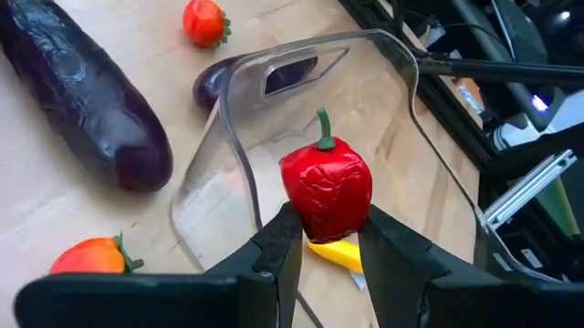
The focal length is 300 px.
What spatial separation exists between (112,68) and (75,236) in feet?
0.274

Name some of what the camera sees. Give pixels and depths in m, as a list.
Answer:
- small red pepper [326,186]: 0.090 m

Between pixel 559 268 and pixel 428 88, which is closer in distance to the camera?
pixel 428 88

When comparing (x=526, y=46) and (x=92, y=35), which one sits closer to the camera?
(x=92, y=35)

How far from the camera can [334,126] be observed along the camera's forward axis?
0.295 m

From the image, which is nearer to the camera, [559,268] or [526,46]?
[559,268]

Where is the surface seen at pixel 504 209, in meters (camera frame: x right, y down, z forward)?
(0.289, 0.058, 0.403)

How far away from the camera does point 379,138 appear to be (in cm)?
33.5

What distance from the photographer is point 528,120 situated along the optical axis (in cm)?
64.3

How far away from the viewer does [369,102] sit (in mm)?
355

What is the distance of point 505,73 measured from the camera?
1.233 ft

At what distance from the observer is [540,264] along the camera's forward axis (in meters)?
0.496

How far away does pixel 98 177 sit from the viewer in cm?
13.8

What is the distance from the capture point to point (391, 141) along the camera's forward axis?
13.68 inches

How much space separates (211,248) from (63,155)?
3.59 inches

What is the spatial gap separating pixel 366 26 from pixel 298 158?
0.403 metres

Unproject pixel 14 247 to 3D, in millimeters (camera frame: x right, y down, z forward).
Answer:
(-120, 35, 126)

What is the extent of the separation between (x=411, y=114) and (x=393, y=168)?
12.5 centimetres
